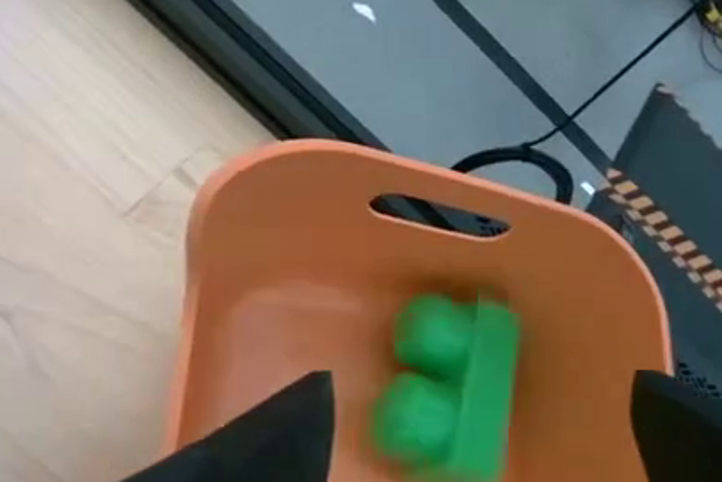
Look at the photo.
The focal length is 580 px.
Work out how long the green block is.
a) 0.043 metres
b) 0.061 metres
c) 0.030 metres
b

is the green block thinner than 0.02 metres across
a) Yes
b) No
b

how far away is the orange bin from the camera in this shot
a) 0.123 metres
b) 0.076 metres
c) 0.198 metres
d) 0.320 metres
c

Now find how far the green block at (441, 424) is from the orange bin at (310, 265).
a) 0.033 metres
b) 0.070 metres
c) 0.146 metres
b

